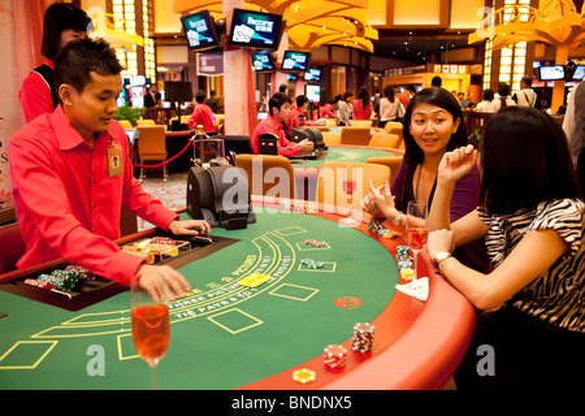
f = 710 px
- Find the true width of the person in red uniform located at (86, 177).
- 0.41 m.
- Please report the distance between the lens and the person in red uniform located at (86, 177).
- 2.57 m.
